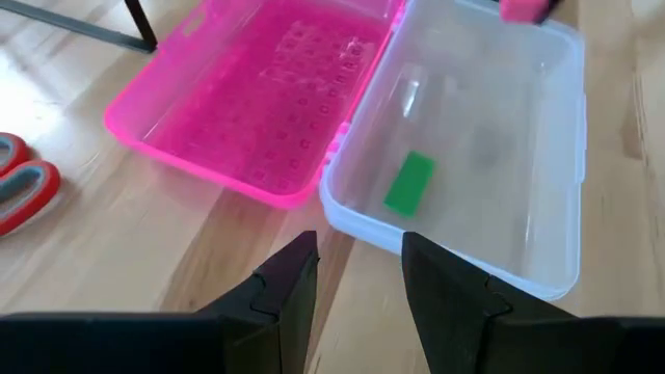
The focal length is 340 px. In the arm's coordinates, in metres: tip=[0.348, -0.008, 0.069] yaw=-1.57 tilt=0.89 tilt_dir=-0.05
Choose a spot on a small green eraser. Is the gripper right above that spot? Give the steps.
Small green eraser: pixel (407, 188)
Where the gripper would land: (345, 306)
Offset right in the image ≈ 0.038 m
Offset up in the image ≈ 0.068 m
Image right, in the arm's axes = (cos(yaw), sin(yaw)) = (cos(-1.57), sin(-1.57)) = (0.001, -1.000)
Image up, in the arm's axes = (-sin(yaw), cos(yaw)) = (1.000, 0.001)
Move = offset right * image right + offset up * image up = 0.038 * (0.001, -1.000) + 0.068 * (1.000, 0.001) = (0.068, -0.038) m
New position = tip + move = (0.348, -0.008) + (0.068, -0.038) = (0.416, -0.046) m
Length of the move = sqrt(0.068^2 + (-0.038)^2) = 0.078 m
Lined up (within 0.02 m)? 0.078 >= 0.02, so no
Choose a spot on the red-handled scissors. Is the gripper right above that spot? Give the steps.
Red-handled scissors: pixel (28, 177)
Where the gripper would land: (345, 306)
Offset right in the image ≈ -0.189 m
Offset up in the image ≈ 0.070 m
Image right, in the arm's axes = (cos(yaw), sin(yaw)) = (cos(-1.57), sin(-1.57)) = (0.001, -1.000)
Image up, in the arm's axes = (-sin(yaw), cos(yaw)) = (1.000, 0.001)
Move = offset right * image right + offset up * image up = -0.189 * (0.001, -1.000) + 0.070 * (1.000, 0.001) = (0.070, 0.189) m
New position = tip + move = (0.348, -0.008) + (0.070, 0.189) = (0.418, 0.181) m
Length of the move = sqrt(0.070^2 + 0.189^2) = 0.202 m
Lined up (within 0.02 m)? 0.202 >= 0.02, so no
